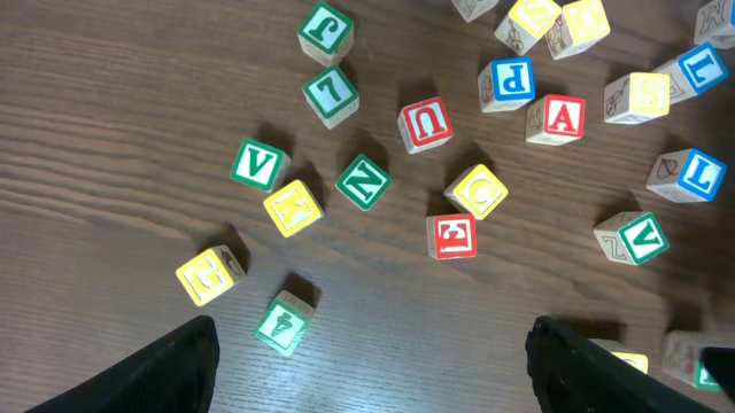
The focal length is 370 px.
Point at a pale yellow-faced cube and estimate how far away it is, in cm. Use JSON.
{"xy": [292, 207], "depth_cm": 25.7}
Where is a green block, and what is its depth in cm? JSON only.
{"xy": [363, 182], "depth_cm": 26.0}
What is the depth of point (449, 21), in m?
0.296
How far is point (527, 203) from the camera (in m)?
0.295
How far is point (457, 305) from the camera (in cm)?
29.1
